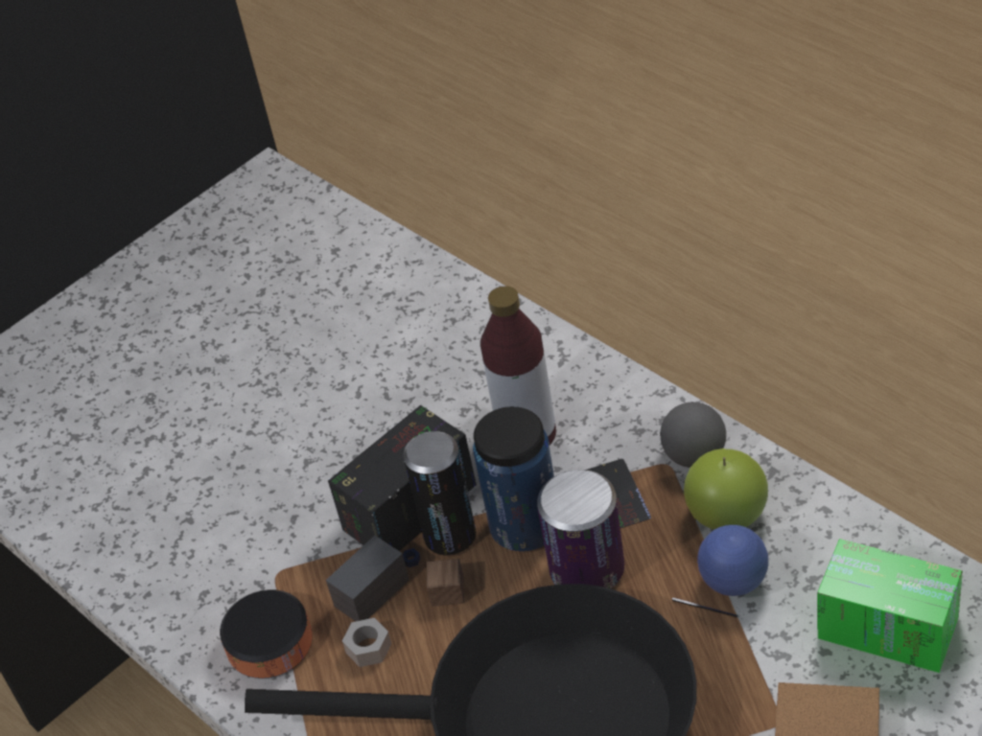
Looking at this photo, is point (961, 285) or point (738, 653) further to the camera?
point (961, 285)

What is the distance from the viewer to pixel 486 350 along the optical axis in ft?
5.945

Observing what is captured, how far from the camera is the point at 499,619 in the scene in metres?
1.720

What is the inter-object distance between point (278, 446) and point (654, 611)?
48.5 centimetres

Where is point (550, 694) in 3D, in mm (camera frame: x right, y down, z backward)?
(55, 301, -1690)

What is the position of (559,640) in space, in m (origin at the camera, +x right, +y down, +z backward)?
(0.065, 0.257, -1.730)

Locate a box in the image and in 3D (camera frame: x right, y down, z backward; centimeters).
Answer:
(385, 484), at (-10.3, 11.4, -179.3)

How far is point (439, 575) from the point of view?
1767 millimetres

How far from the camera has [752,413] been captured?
2.738 metres

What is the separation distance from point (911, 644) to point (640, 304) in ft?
4.402

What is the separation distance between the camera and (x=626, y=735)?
64.91 inches

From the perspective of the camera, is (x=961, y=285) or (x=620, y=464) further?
(x=961, y=285)

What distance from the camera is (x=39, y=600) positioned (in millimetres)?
2391

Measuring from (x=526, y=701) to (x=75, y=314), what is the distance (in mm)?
785

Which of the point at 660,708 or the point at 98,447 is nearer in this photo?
the point at 660,708

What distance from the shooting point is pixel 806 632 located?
1705mm

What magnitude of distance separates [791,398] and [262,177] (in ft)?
3.006

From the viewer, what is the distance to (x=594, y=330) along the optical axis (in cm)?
290.4
